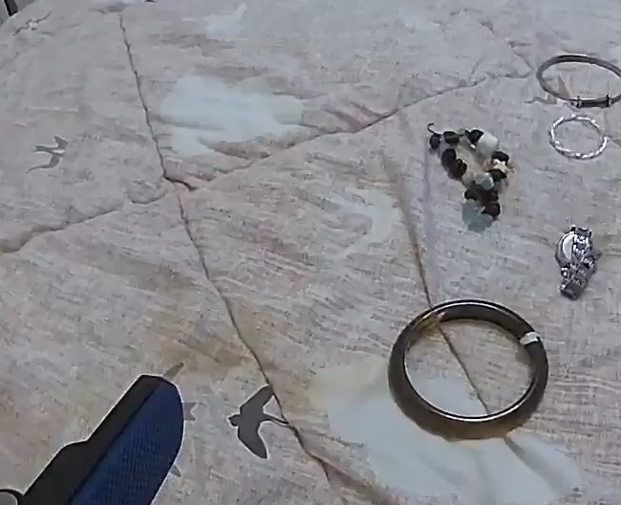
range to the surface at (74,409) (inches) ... 11.2
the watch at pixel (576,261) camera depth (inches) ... 11.8
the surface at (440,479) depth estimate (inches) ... 9.4
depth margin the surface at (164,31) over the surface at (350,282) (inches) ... 6.9
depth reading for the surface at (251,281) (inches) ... 12.7
